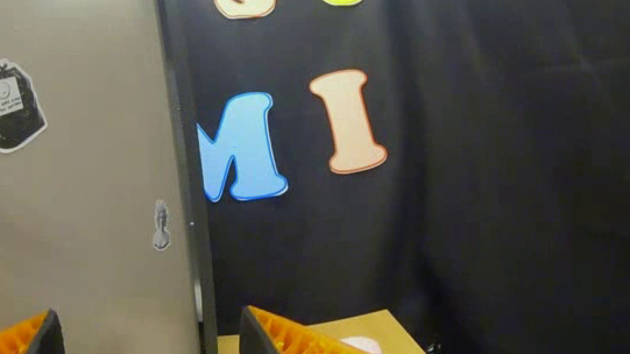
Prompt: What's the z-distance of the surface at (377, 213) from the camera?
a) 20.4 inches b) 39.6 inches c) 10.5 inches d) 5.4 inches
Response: b

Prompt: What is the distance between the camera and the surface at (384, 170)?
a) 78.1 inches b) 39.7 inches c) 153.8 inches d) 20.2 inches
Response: b

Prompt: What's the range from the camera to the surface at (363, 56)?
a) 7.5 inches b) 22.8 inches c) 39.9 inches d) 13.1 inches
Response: c

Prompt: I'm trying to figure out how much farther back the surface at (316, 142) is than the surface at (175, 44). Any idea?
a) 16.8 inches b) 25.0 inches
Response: b

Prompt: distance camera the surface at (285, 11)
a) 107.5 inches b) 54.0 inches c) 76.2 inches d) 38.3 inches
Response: d

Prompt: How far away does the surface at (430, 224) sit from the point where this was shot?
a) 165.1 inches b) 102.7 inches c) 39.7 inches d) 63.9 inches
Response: c

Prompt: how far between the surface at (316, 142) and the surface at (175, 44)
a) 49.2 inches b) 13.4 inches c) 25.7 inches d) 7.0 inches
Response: c

